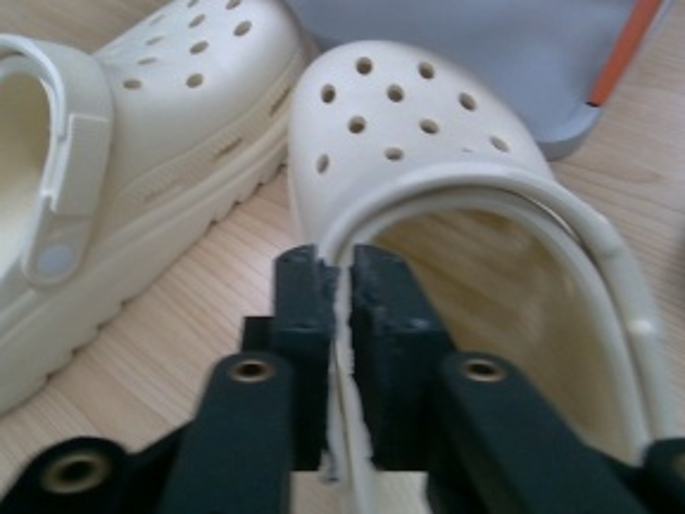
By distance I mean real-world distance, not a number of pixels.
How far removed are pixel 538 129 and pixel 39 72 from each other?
21.3 cm

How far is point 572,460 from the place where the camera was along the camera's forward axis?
0.179ft

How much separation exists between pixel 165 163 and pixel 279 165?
71 millimetres

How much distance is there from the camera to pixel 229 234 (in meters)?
0.255

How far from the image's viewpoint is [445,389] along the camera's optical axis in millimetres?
69

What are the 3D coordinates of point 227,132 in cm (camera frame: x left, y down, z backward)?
(5.3, -5.7, -23.2)

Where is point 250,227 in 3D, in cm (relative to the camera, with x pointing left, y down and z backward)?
(4.6, -1.5, -25.5)

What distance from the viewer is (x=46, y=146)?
0.249 metres

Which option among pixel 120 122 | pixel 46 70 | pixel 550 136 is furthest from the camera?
pixel 550 136

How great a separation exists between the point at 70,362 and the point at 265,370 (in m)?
0.202

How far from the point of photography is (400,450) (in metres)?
0.078

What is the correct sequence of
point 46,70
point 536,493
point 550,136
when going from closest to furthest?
point 536,493 < point 46,70 < point 550,136

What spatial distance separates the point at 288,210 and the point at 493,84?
0.121m

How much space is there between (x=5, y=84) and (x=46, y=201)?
0.065 metres

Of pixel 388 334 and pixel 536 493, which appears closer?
pixel 536 493

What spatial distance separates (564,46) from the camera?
274 millimetres

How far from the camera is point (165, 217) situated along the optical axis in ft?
0.760

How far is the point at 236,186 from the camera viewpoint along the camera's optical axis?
0.828ft

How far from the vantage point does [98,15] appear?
368mm

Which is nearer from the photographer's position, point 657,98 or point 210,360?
point 210,360

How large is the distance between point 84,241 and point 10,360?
0.060m

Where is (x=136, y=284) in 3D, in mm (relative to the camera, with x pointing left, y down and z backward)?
(97, 13, -237)

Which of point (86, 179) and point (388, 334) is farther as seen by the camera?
point (86, 179)
